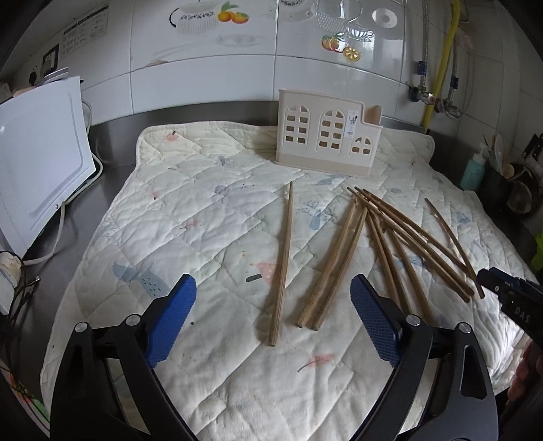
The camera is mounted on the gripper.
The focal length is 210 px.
Determine whether the point at <433, 238> is positioned farther from the camera than the cream utensil holder seen at <326, 136>. Reply YES or NO.
Answer:
NO
Compare the depth of the lone chopstick seen at <283, 258> and the quilted mat seen at <204, 217>; which is closer to the camera?
Answer:
lone chopstick
Is the point at <336, 287> farther from the camera than the point at <261, 134>, or is it the other way around?
Answer:
point at <261, 134>
If you stretched a string from the point at <222, 52> straight to the cream utensil holder seen at <326, 136>, how long would it be, in m? Digits only.
Answer:
0.284
Okay, the point at <148, 206> versus the point at <348, 339>: which one's closer to the camera?
Answer:
point at <348, 339>
